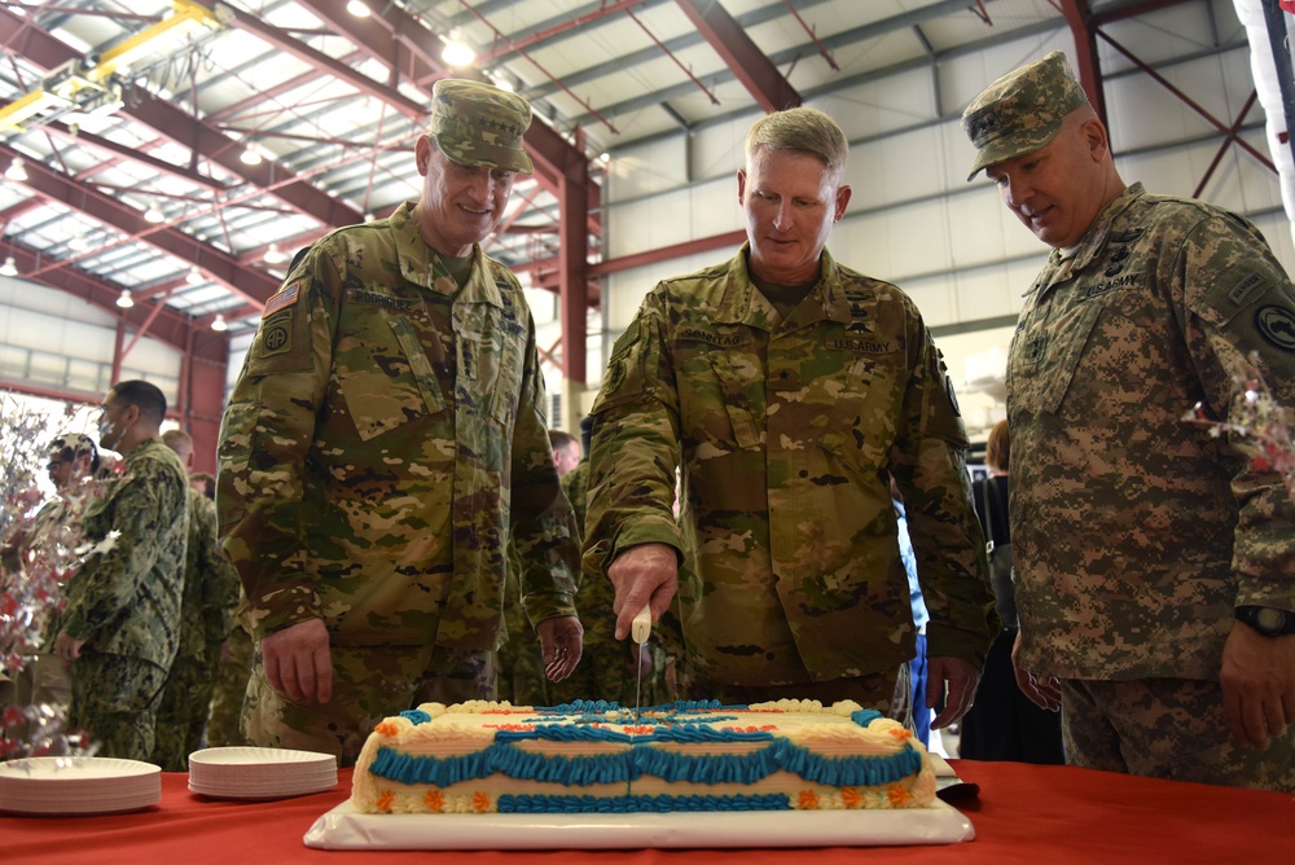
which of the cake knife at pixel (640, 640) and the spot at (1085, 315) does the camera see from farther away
That would be the spot at (1085, 315).
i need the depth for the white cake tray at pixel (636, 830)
139 cm.
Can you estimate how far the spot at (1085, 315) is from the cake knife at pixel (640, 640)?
roughly 102 cm
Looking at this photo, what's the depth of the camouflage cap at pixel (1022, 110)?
The depth is 231 cm.
